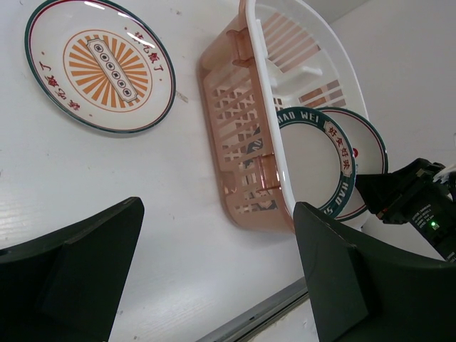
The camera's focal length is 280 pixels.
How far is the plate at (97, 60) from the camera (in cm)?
38.8
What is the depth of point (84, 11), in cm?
38.2
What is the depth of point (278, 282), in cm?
54.8
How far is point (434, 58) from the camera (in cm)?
72.0
